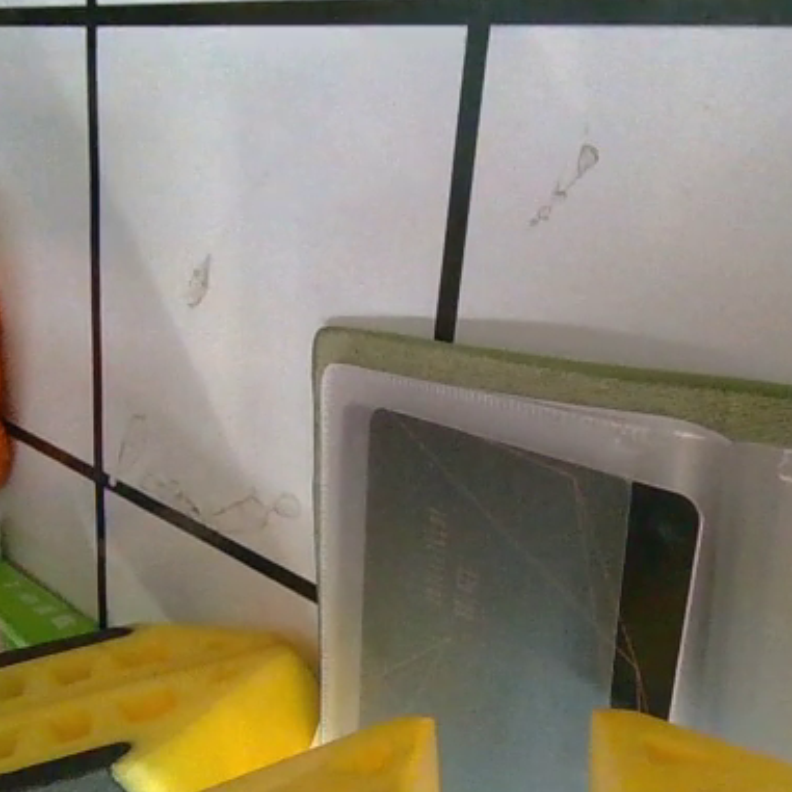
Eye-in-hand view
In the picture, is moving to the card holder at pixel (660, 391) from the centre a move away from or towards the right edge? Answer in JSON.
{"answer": "towards"}
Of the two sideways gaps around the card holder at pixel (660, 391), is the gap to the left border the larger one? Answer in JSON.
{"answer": "yes"}
